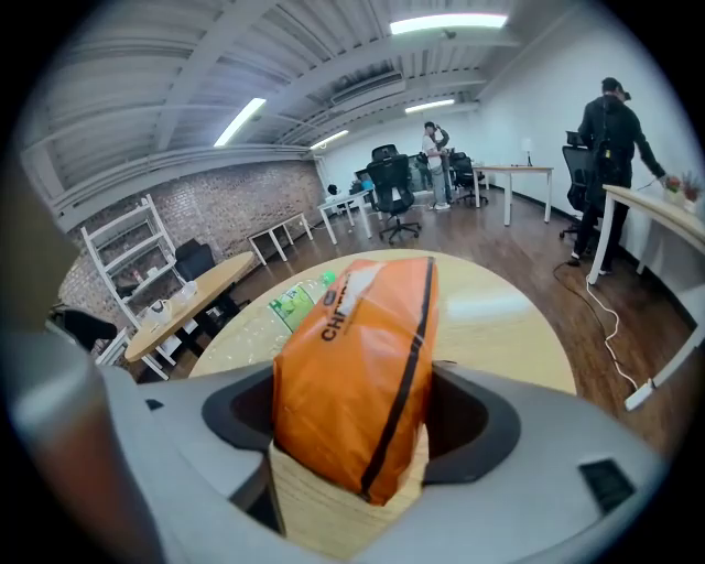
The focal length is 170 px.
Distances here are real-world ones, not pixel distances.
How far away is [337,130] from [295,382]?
21.022 ft

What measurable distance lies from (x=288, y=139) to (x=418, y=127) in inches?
145.71

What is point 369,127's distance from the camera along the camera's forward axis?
402.2cm

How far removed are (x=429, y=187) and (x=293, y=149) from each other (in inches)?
170.36

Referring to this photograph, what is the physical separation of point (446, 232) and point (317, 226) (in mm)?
4251

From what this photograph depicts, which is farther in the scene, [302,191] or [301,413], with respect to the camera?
[302,191]

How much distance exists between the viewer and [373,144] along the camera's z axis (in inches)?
171.32

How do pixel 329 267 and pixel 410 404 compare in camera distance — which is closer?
pixel 410 404

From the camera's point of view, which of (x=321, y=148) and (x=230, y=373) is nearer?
(x=230, y=373)

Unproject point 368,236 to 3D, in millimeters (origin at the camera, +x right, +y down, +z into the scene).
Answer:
(223, -666, 2741)

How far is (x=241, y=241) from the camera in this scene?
3083mm

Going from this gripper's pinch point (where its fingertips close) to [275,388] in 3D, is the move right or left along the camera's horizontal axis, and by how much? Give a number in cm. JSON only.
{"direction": "left", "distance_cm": 3.7}

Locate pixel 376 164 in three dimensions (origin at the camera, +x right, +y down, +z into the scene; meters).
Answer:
(0.245, -1.299, 1.725)

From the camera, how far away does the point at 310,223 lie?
521.2cm

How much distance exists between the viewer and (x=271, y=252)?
378.4 cm

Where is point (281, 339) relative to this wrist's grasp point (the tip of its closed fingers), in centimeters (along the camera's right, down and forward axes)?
(-10.1, 4.1, 11.7)

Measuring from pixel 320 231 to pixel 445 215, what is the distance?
3.206m

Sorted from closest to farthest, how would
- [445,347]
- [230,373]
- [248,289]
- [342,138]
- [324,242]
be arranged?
[230,373] < [445,347] < [248,289] < [324,242] < [342,138]

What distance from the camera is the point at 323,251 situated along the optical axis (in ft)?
9.532

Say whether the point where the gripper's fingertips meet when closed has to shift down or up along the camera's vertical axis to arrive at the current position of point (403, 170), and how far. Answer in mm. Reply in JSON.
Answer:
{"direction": "up", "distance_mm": 1320}

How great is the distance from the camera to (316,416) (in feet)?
0.237

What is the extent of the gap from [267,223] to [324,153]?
3403mm

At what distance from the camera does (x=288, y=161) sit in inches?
172.06

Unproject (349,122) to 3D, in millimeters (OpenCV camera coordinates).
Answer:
(-170, -4771, 4094)

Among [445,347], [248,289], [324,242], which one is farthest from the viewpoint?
[324,242]

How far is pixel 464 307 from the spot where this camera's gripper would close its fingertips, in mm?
173

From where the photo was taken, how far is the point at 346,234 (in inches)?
135.73
